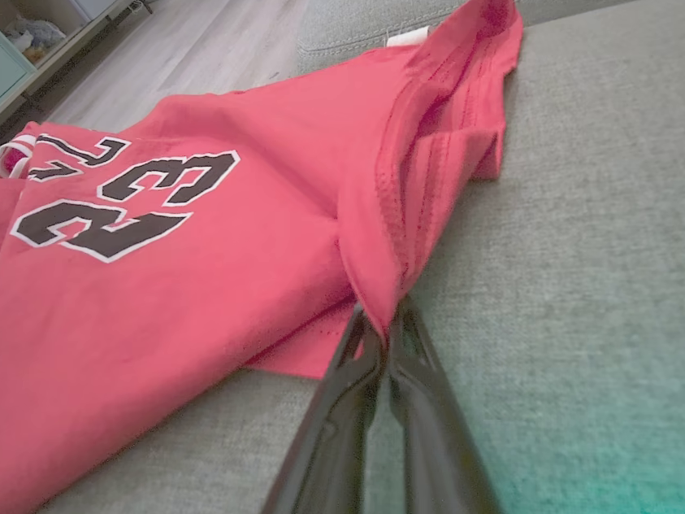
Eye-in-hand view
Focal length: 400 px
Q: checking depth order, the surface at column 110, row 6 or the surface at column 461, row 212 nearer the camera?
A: The surface at column 461, row 212
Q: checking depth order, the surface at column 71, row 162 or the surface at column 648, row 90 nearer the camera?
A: The surface at column 648, row 90
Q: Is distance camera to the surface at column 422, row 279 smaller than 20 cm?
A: Yes
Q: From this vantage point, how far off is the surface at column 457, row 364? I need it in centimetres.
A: Approximately 9 cm
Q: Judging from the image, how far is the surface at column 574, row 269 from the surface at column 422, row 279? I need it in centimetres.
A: Approximately 4 cm
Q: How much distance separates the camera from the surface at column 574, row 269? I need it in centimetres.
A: Approximately 10 cm
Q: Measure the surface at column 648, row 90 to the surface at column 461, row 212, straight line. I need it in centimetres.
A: Approximately 8 cm
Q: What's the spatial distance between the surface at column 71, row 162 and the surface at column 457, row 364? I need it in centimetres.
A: Approximately 25 cm
